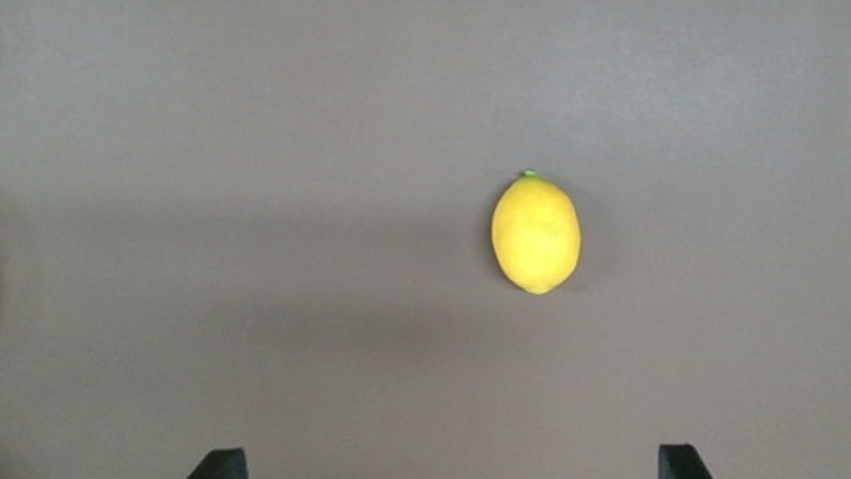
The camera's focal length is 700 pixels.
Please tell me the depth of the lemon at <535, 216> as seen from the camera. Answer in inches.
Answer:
19.9 in
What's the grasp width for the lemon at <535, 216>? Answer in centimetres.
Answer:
7.4 cm
